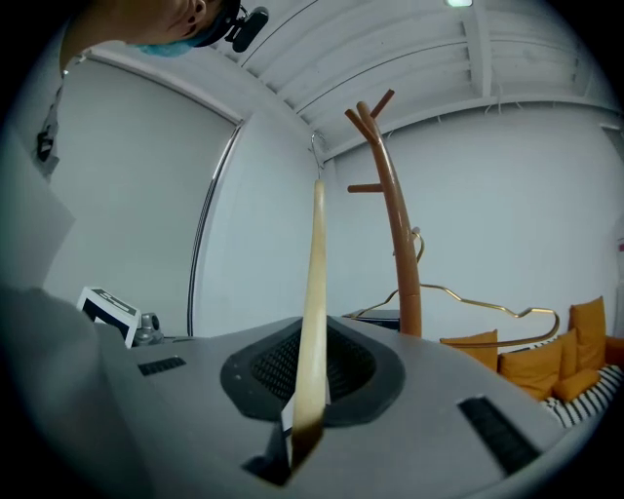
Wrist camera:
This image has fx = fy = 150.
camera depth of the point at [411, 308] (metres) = 0.18
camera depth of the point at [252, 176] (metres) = 0.88
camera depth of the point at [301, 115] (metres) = 1.29
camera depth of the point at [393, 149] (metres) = 1.25
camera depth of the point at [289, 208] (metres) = 1.12
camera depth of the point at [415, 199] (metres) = 1.06
